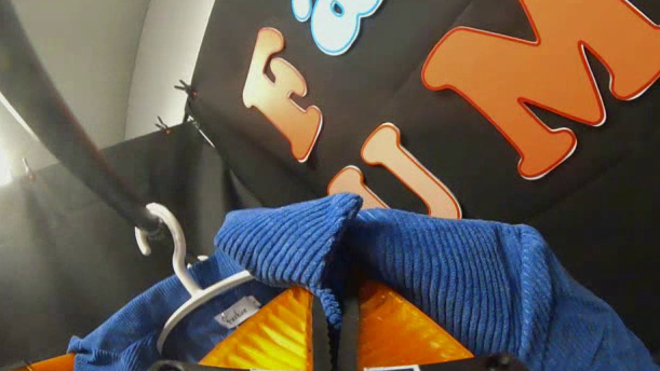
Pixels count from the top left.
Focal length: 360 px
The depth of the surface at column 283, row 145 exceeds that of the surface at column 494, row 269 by 823 millimeters.
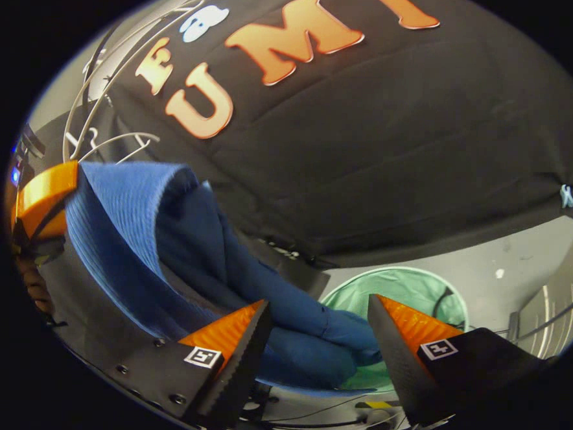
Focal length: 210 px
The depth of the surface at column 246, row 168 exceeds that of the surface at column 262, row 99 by 242 millimeters.
